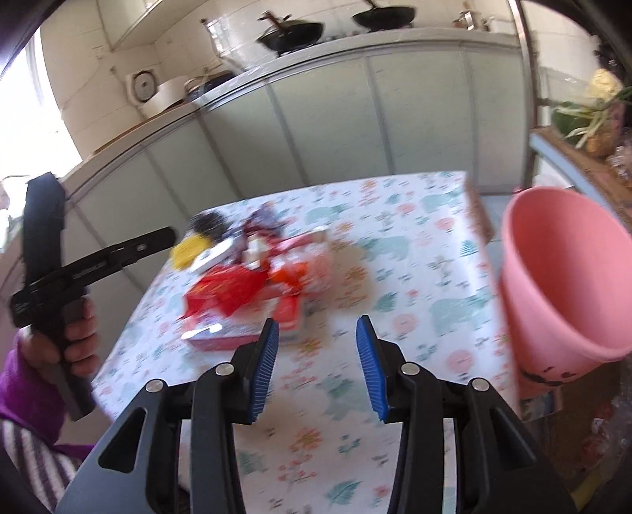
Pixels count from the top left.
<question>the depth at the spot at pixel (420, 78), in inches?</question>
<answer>Approximately 25.5 inches.</answer>
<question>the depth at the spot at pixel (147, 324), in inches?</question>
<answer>Approximately 11.8 inches.</answer>
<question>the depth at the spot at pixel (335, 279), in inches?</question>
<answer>Approximately 10.2 inches.</answer>
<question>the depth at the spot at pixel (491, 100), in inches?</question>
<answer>Approximately 23.9 inches.</answer>
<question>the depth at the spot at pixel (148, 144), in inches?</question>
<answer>Approximately 26.1 inches.</answer>
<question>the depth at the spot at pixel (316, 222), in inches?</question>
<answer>Approximately 13.4 inches.</answer>
